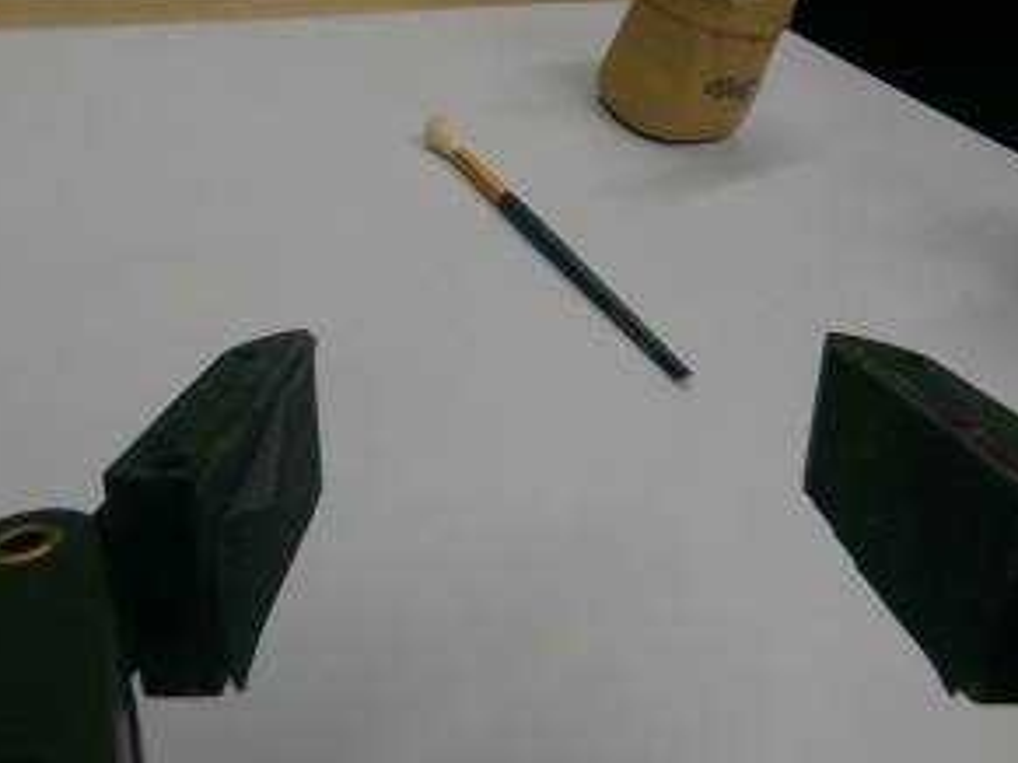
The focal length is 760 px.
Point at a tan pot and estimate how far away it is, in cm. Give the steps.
Position in the image: (694, 47)
Opposite edges: (626, 13), (762, 78)
Size in pixels = √((762 − 626)² + (78 − 13)²) = 151 px
Actual size ≈ 7.6 cm
Depth = focal length × actual size / size in pixels = 760 × 7.6 / 151 = 38.3 cm
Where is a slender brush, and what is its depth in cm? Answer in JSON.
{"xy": [446, 141], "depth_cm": 32.9}
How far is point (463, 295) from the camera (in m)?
0.265
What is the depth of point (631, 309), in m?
0.282
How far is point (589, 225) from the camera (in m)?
0.319
